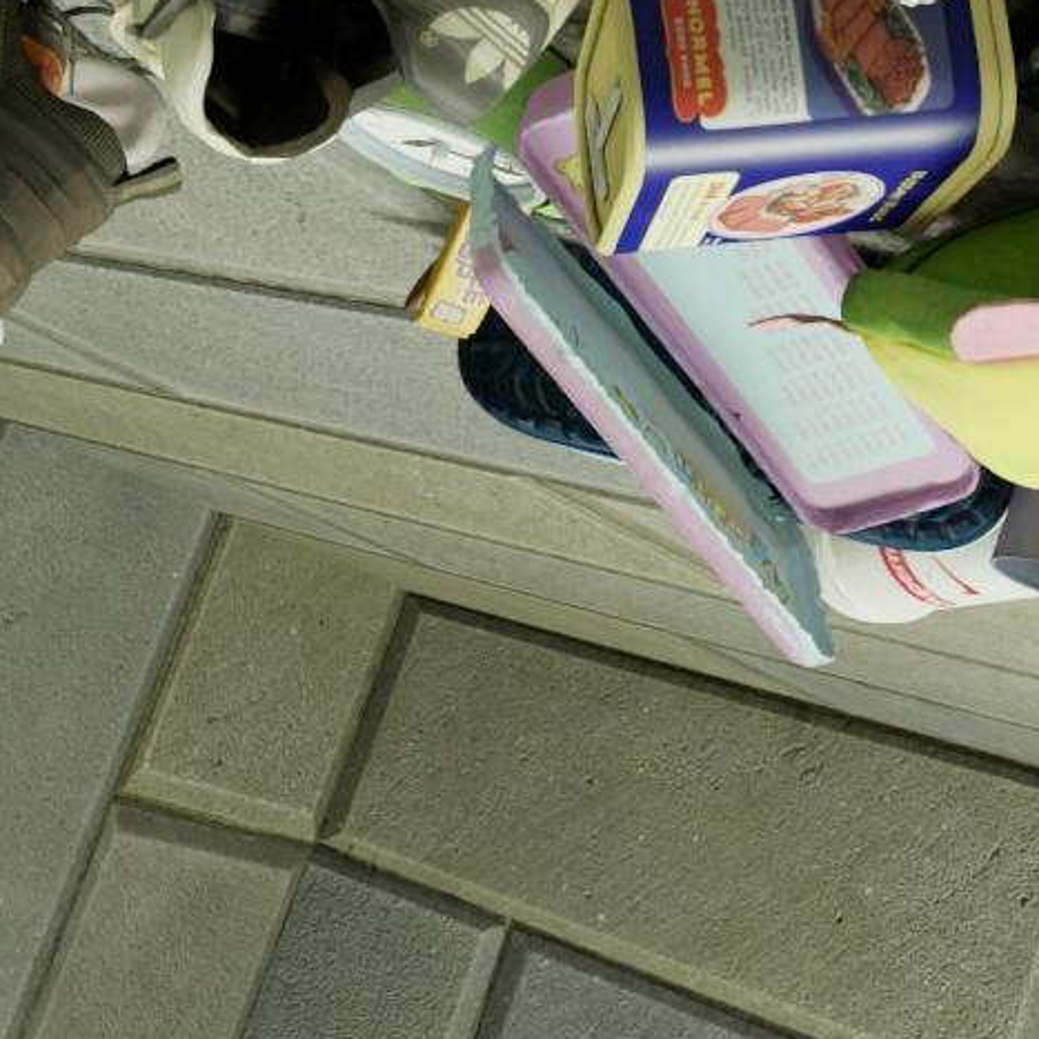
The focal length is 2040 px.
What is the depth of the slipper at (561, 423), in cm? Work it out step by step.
Edges: (487, 314), (912, 550)
True size across the view ≈ 19.9 cm
Size in pixels = sqrt((912 - 487)^2 + (550 - 314)^2) = 486 px
Distance from the camera = focal length * true size / size in pixels = 2040 * 19.9 / 486 = 83.5 cm
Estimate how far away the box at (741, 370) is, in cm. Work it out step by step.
Edges: (534, 88), (899, 525)
True size across the view ≈ 18.5 cm
Size in pixels = sqrt((899 - 534)^2 + (525 - 88)^2) = 569 px
Distance from the camera = focal length * true size / size in pixels = 2040 * 18.5 / 569 = 66.3 cm
